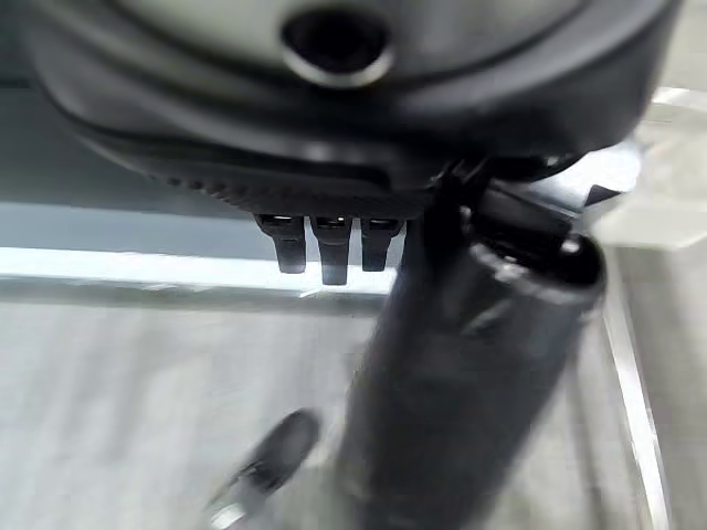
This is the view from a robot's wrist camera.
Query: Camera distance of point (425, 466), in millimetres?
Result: About 77 mm.
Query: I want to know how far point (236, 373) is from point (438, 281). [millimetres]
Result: Somewhere around 565 mm.
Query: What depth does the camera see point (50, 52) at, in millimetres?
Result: 42 mm or so.
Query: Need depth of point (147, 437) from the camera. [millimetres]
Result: I'd estimate 502 mm.
